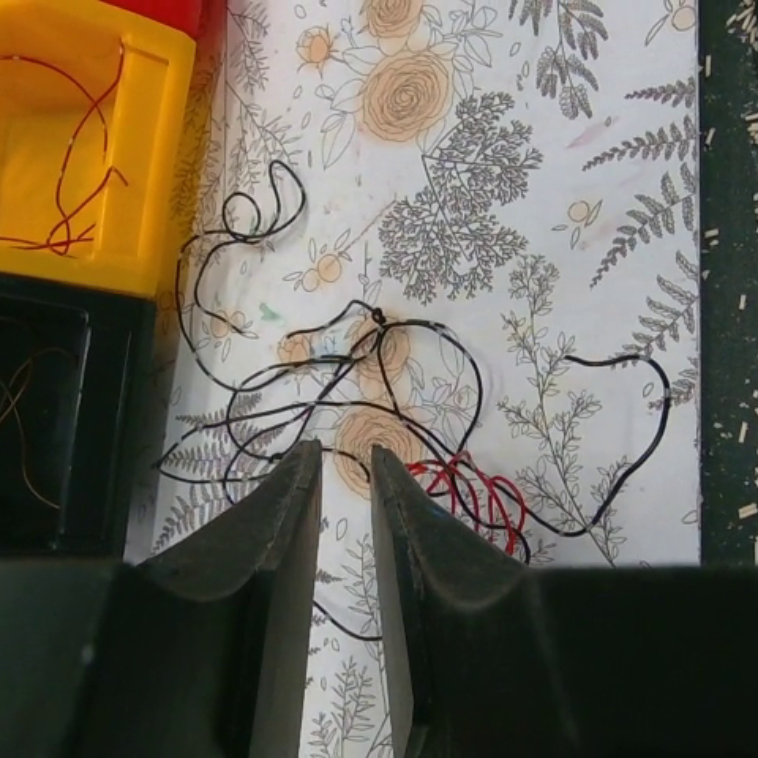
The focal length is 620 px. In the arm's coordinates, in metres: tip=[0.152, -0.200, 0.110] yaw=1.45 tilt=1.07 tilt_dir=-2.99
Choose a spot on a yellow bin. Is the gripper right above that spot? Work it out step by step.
Yellow bin: at (16, 261)
Where the gripper would land: (457, 462)
Gap right in the image ~ -0.161 m
Gap up in the image ~ 0.079 m
Image right, in the arm's axes = (cos(yaw), sin(yaw)) = (cos(1.45), sin(1.45)) = (0.121, 0.993)
Image up, in the arm's axes = (-sin(yaw), cos(yaw)) = (-0.993, 0.121)
Move = gap right * image right + gap up * image up = -0.161 * (0.121, 0.993) + 0.079 * (-0.993, 0.121) = (-0.098, -0.150) m
Target = tip + move = (0.152, -0.200) + (-0.098, -0.150) = (0.054, -0.350) m
Distance to move = sqrt((-0.098)**2 + (-0.150)**2) = 0.179 m
Lined up (within 0.02 m)? 0.179 >= 0.02, so no
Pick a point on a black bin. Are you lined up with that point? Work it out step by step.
Black bin: at (119, 411)
Where the gripper would land: (457, 462)
Gap right in the image ~ -0.140 m
Gap up in the image ~ 0.021 m
Image right, in the arm's axes = (cos(yaw), sin(yaw)) = (cos(1.45), sin(1.45)) = (0.121, 0.993)
Image up, in the arm's axes = (-sin(yaw), cos(yaw)) = (-0.993, 0.121)
Move = gap right * image right + gap up * image up = -0.140 * (0.121, 0.993) + 0.021 * (-0.993, 0.121) = (-0.038, -0.136) m
Target = tip + move = (0.152, -0.200) + (-0.038, -0.136) = (0.114, -0.336) m
Distance to move = sqrt((-0.038)**2 + (-0.136)**2) = 0.141 m
Lined up (within 0.02 m)? 0.141 >= 0.02, so no
